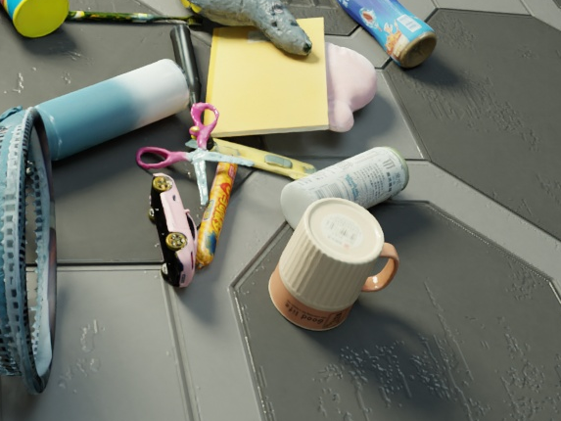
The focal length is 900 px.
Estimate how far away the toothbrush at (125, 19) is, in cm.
114.9
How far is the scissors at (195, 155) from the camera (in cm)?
96.7
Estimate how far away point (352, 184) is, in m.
0.945
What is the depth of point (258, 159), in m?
1.002
